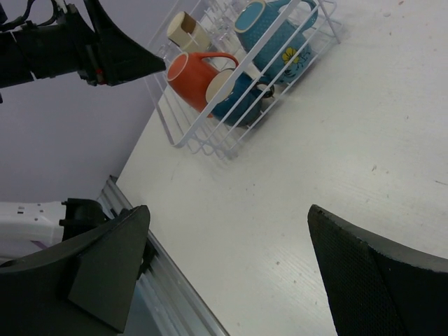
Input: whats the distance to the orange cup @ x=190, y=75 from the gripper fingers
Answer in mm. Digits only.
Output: 342
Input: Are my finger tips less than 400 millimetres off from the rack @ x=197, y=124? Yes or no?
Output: Yes.
